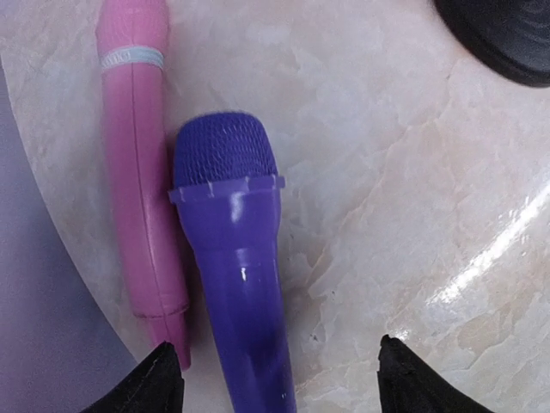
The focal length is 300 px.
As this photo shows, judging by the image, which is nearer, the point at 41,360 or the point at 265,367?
the point at 265,367

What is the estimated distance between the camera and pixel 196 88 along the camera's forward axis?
16.2 centimetres

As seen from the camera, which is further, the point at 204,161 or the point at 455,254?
the point at 455,254

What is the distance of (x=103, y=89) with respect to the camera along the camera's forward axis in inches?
5.37

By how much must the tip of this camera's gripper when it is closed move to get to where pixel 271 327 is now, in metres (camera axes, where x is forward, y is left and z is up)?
(0.028, 0.003, 0.000)

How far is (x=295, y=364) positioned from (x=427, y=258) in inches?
3.55

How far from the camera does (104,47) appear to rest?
13.2 centimetres

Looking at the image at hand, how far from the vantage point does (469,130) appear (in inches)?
5.24

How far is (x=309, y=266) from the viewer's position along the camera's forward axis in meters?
0.15

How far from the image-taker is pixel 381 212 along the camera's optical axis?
14.3 centimetres

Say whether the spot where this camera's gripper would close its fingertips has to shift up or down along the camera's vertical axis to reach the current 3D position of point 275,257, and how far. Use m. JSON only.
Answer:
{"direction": "up", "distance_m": 0.030}

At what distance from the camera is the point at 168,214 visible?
143mm

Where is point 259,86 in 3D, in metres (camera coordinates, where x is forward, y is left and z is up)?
(0.155, 0.009, 0.065)

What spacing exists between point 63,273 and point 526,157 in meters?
0.31

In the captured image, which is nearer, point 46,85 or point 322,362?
point 322,362

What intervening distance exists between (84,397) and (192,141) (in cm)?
17.8

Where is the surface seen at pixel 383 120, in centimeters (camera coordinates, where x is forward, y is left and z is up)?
(14.2, -5.4, 4.4)

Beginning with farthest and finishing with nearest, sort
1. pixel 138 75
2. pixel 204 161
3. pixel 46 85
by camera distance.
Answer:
pixel 46 85 > pixel 138 75 > pixel 204 161

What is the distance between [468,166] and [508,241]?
47 mm

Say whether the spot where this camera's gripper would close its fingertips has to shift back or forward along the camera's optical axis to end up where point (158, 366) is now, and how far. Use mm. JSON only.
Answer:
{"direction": "back", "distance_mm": 17}

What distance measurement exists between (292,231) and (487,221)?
4.09 inches

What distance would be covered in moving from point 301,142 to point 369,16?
0.09 m

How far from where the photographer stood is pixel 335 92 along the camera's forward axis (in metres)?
0.15

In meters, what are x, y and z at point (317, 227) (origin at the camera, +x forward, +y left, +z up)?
(0.149, -0.021, -0.010)

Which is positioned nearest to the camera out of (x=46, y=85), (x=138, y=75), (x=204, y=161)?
(x=204, y=161)

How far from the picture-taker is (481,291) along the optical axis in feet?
0.43

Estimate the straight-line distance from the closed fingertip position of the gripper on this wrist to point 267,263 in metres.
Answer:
0.04
